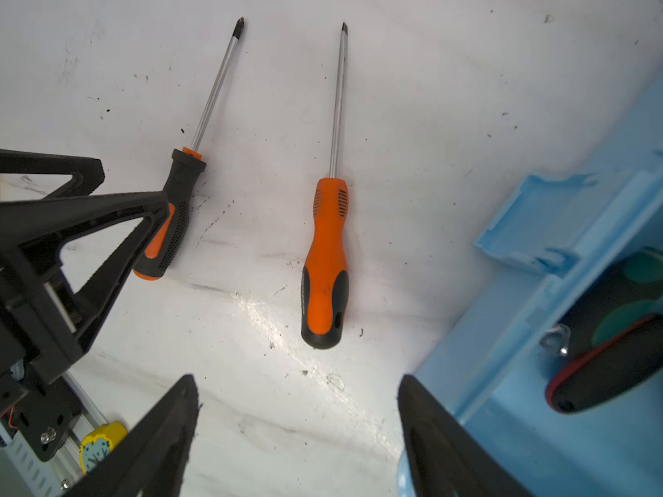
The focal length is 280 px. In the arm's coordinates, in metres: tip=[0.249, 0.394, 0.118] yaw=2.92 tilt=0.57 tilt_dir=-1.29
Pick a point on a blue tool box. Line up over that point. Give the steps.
Blue tool box: at (572, 223)
Going straight down, the gripper lands at: (329, 328)
Gap right in the picture ~ 0.100 m
Gap up in the picture ~ 0.055 m
Picture right, in the arm's axes = (cos(yaw), sin(yaw)) = (cos(2.92), sin(2.92)) = (-0.976, 0.220)
Picture up, in the arm's axes = (-sin(yaw), cos(yaw)) = (-0.220, -0.976)
Move = gap right * picture right + gap up * picture up = 0.100 * (-0.976, 0.220) + 0.055 * (-0.220, -0.976) = (-0.110, -0.032) m
Goal = tip + move = (0.249, 0.394) + (-0.110, -0.032) = (0.139, 0.362) m
Distance to move = sqrt((-0.110)**2 + (-0.032)**2) = 0.115 m
Already lined up (within 0.02 m)? 0.115 >= 0.02, so no
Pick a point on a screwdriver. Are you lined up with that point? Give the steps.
Screwdriver: at (188, 166)
Going straight down, the gripper lands at: (329, 328)
Gap right in the picture ~ -0.104 m
Gap up in the picture ~ 0.101 m
Picture right, in the arm's axes = (cos(yaw), sin(yaw)) = (cos(2.92), sin(2.92)) = (-0.976, 0.220)
Picture up, in the arm's axes = (-sin(yaw), cos(yaw)) = (-0.220, -0.976)
Move = gap right * picture right + gap up * picture up = -0.104 * (-0.976, 0.220) + 0.101 * (-0.220, -0.976) = (0.079, -0.121) m
Goal = tip + move = (0.249, 0.394) + (0.079, -0.121) = (0.328, 0.273) m
Distance to move = sqrt(0.079**2 + (-0.121)**2) = 0.145 m
Lined up (within 0.02 m)? 0.145 >= 0.02, so no
